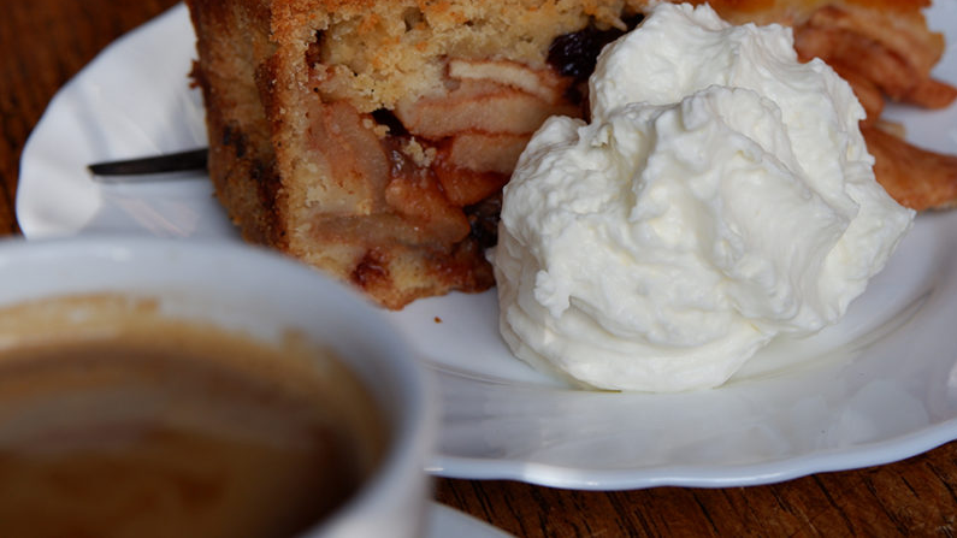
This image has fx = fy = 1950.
From the camera, how far is the slice of apple pie? (in mm) Digits only. -> 331
Find the distance between the whipped cream dollop and the camera. (in mm) Digits only. -> 295
What's the distance to the white ceramic plate seen at [793, 397] from the camera position? (in mm) Digits only. -> 294
In this photo, does pixel [419, 101] lie less than 240 millimeters from the point the shot was taken from? (Y/N) -> N
Given 700 millimeters, is pixel [621, 11] nearer the camera than that? (Y/N) -> Y
what is distance of pixel [181, 80] to the camera
(in mm) Digits only. -> 361
